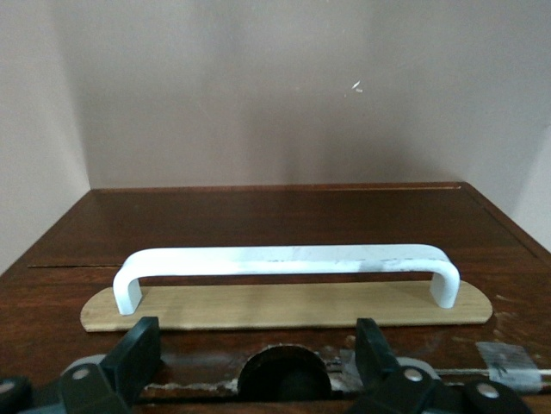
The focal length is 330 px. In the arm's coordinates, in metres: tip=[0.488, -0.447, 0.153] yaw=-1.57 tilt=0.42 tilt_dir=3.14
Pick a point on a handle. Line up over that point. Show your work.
Handle: at (355, 258)
Where the gripper would land: (257, 337)
Gap right in the picture ≈ 0.047 m
Gap up in the picture ≈ 0.039 m
Picture right, in the arm's axes = (cos(yaw), sin(yaw)) = (cos(-1.57), sin(-1.57)) = (0.001, -1.000)
Picture up, in the arm's axes = (-sin(yaw), cos(yaw)) = (1.000, 0.001)
Move = gap right × picture right + gap up × picture up = 0.047 × (0.001, -1.000) + 0.039 × (1.000, 0.001) = (0.039, -0.047) m
Target = tip + move = (0.488, -0.447) + (0.039, -0.047) = (0.527, -0.494) m
Length of the move = √(0.039² + (-0.047)²) = 0.061 m
Lined up to begin with (within 0.02 m)? 0.061 ≥ 0.02, so no
